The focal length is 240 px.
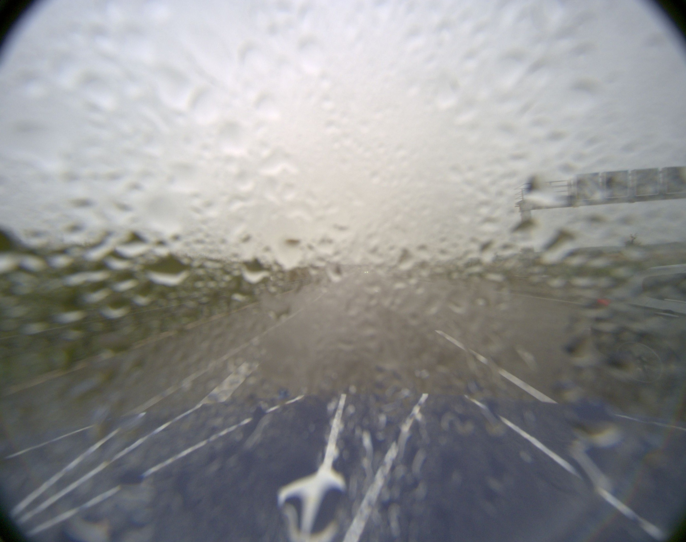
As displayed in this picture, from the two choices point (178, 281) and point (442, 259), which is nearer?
point (442, 259)

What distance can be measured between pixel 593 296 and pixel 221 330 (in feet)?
27.2

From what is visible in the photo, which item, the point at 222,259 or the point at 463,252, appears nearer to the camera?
the point at 463,252

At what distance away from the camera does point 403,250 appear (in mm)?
3469

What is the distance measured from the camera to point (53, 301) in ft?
26.4

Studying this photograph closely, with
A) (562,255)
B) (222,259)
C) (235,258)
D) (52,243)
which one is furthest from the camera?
(562,255)

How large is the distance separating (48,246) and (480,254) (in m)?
16.6

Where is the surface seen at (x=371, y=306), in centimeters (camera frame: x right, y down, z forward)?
(124, 150, 1105)

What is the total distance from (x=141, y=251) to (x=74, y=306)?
7.59 m

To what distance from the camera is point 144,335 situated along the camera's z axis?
22.8ft

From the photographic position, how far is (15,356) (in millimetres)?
3763

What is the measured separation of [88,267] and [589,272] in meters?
22.8

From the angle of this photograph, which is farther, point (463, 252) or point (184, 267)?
point (184, 267)

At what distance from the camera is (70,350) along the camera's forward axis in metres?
4.44

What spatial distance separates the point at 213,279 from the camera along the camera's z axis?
18.5m

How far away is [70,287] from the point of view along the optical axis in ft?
30.1

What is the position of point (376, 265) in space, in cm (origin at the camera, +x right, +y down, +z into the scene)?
(52, -13, 385)

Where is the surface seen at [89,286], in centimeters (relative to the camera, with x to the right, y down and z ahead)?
(-1042, 51, 986)

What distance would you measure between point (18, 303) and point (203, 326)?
5179 millimetres

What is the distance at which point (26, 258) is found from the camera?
885cm

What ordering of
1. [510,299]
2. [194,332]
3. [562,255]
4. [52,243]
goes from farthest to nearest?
[562,255]
[52,243]
[194,332]
[510,299]

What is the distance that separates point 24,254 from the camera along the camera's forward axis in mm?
9405

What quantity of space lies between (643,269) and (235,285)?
75.1 ft
